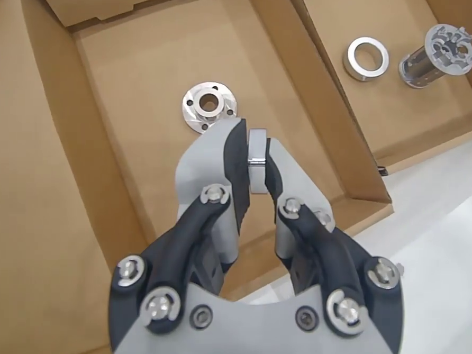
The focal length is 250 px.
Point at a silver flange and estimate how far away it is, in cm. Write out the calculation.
Location: (209, 108)
Edges: (183, 117), (231, 92)
Size in the image = sqrt((231 - 183)^2 + (117 - 92)^2) = 54 px
True size ≈ 5.7 cm
Depth = focal length * true size / size in the image = 250 * 5.7 / 54 = 26.4 cm
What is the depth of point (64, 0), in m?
0.225
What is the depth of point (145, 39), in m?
0.270
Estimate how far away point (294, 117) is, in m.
0.274
